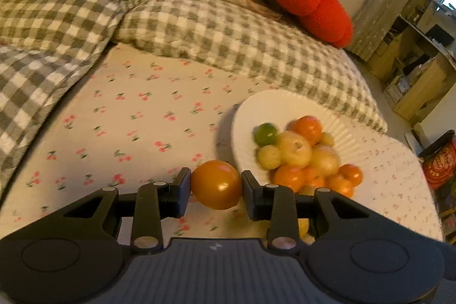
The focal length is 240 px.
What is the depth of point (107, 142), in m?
0.230
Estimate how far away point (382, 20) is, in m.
1.661
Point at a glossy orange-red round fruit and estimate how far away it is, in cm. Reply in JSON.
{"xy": [216, 182], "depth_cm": 14.2}
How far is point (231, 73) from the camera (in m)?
0.372
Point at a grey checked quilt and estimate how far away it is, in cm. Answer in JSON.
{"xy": [179, 21], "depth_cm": 33.2}
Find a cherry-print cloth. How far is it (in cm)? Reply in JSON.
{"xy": [148, 116], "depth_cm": 27.1}
